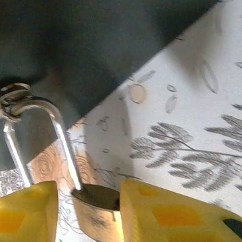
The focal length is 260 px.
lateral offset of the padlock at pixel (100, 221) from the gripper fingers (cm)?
right: 0.6 centimeters

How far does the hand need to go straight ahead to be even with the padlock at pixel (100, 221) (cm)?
roughly 1.2 centimeters

